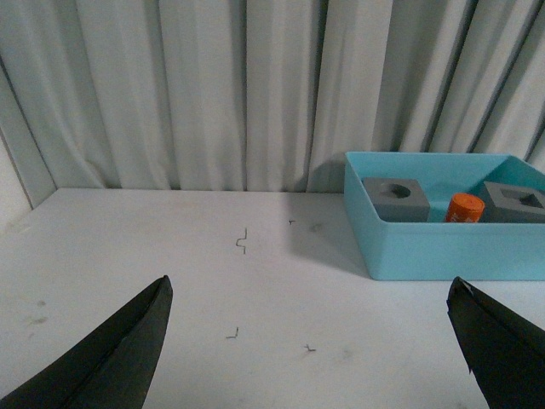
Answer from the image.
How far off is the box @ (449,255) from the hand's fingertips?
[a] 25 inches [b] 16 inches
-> b
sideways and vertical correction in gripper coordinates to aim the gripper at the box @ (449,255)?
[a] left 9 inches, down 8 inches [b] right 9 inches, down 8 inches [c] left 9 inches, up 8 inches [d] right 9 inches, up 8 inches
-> b
